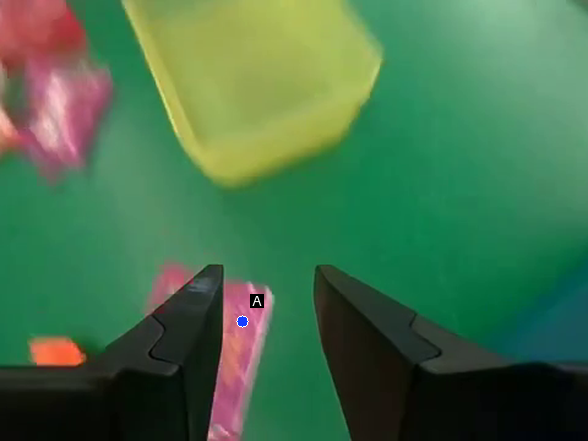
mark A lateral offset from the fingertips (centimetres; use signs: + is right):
-1
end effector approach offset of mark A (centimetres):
11
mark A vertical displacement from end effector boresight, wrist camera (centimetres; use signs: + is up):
-9
